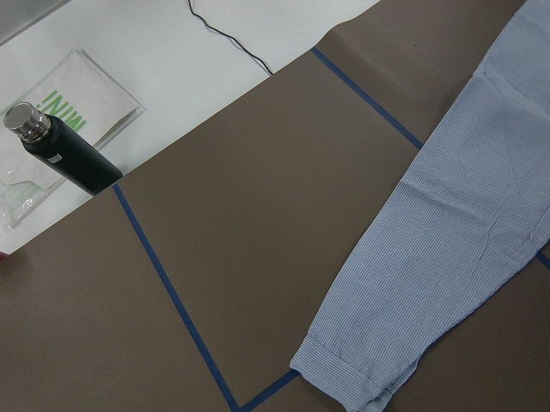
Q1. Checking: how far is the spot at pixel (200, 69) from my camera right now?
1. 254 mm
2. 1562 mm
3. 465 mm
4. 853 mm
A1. 4

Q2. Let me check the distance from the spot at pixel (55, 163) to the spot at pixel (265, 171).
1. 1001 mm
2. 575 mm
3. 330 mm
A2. 3

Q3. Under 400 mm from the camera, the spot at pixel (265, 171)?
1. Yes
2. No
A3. 2

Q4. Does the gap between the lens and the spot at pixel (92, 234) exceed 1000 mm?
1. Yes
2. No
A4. 2

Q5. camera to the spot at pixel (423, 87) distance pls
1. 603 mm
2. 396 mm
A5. 1

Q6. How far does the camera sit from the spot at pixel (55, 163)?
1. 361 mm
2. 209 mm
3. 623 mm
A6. 3

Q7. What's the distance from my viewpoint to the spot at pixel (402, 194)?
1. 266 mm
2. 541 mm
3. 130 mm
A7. 2

